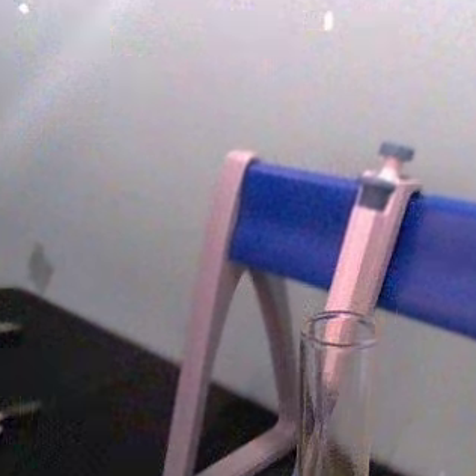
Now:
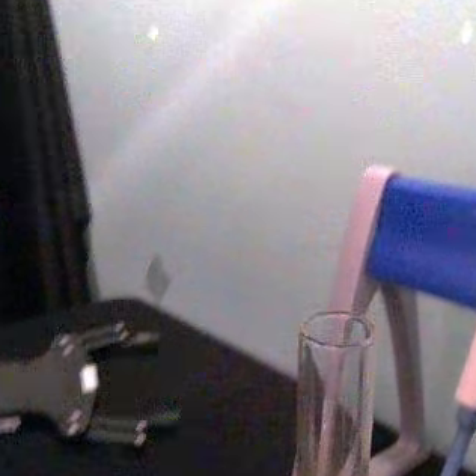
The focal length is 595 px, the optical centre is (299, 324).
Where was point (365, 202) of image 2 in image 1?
[227, 187]
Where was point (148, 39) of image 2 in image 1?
[18, 20]
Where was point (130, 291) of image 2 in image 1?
[12, 282]
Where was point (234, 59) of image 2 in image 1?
[107, 43]
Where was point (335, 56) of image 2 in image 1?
[206, 43]
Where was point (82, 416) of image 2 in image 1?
out of view
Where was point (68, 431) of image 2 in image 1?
out of view
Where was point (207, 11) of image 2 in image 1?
out of view
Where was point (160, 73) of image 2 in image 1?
[32, 55]
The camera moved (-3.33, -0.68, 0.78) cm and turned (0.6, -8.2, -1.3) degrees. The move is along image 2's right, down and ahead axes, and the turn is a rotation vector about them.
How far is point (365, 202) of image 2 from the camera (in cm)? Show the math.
Match in image 1: (227, 187)
Lens distortion: small
Without the rotation = (227, 187) rotated by (-0.6, 8.2, 1.3) degrees = (316, 194)
Parallax in x = 316 - 365 = -49 px
Pixels from centre = 316 - 299 = 17 px
Depth = (focal length × move right - pixels from centre × move ahead) / parallax = (595 × (-3.33) - 17 × 0.78) / (-49) = (-1981.35 - 13.26) / (-49) = -1994.61 / (-49) = 40.7 cm
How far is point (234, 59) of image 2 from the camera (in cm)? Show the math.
Match in image 1: (107, 43)
Lens distortion: small
Without the rotation = (107, 43) rotated by (-0.6, 8.2, 1.3) degrees = (204, 57)
Parallax in x = 204 - 234 = -30 px
Pixels from centre = 204 - 299 = -95 px
Depth = (focal length × move right - pixels from centre × move ahead) / parallax = (595 × (-3.33) - (-95) × 0.78) / (-30) = (-1981.35 - (-74.1)) / (-30) = -1907.25 / (-30) = 63.6 cm
